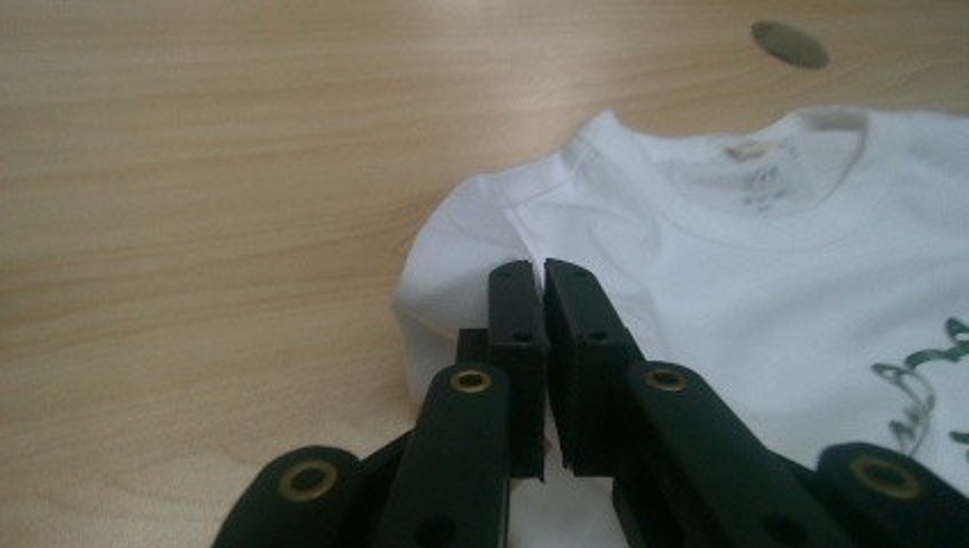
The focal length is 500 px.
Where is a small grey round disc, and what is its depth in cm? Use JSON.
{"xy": [791, 42], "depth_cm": 29.9}
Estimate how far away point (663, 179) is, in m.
0.196
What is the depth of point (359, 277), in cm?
15.8
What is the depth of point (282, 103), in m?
0.194
